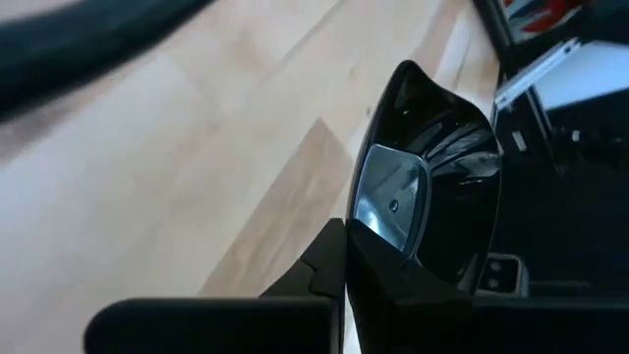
Compute the depth of the point at (171, 18) in camera coordinates. No need to be exact. Don't use digits. Answer: sixteen centimetres
Compute the depth of the point at (453, 157) in camera coordinates. No need to be exact. Don't use digits. Answer: fifteen centimetres
Compute the depth of the point at (43, 147) in camera coordinates. No need to be exact. Don't use digits. Answer: twelve centimetres
